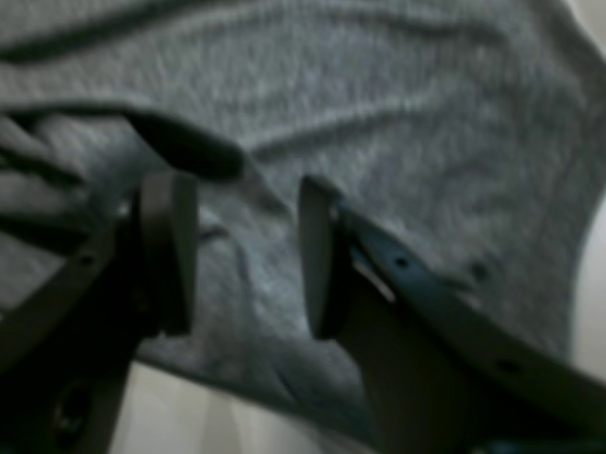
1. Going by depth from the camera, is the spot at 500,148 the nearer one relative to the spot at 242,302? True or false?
false
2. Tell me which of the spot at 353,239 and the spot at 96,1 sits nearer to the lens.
The spot at 353,239.
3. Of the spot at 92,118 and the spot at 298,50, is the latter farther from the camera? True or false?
true
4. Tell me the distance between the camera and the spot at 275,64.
Depth: 20.7 centimeters.
